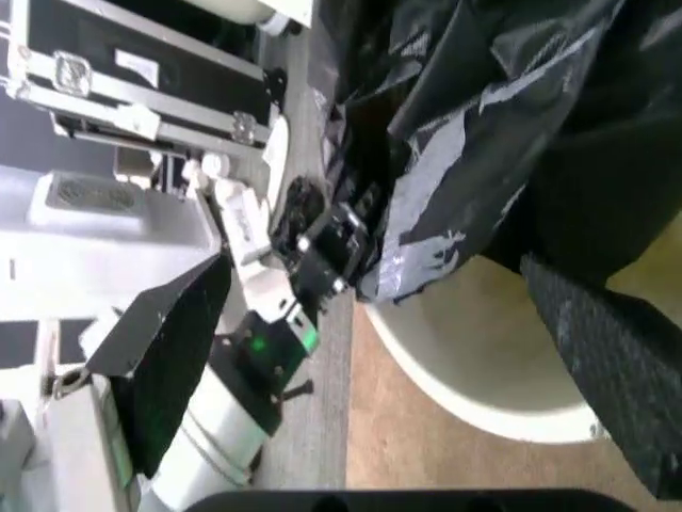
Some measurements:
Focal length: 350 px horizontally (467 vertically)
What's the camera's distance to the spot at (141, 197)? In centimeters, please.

163.5 centimeters

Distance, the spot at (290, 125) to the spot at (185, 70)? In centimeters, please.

34.2 centimeters

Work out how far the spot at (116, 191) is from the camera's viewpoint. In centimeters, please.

158.4 centimeters

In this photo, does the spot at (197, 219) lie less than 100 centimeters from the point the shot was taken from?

no

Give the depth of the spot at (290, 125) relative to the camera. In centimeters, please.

118.1 centimeters

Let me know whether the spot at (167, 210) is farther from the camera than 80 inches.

no

